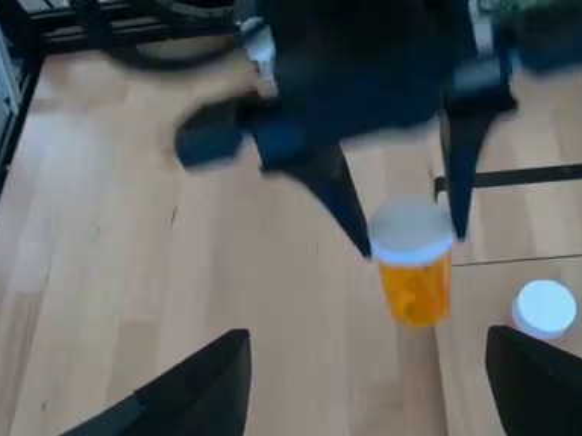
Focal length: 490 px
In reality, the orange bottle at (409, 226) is 3.6 cm wide.
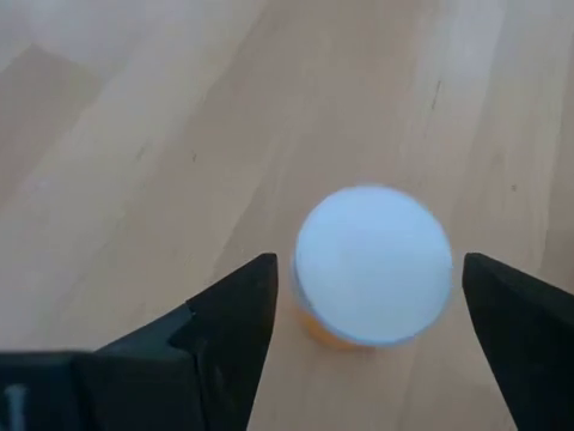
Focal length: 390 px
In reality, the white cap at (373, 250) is 4.3 cm wide.
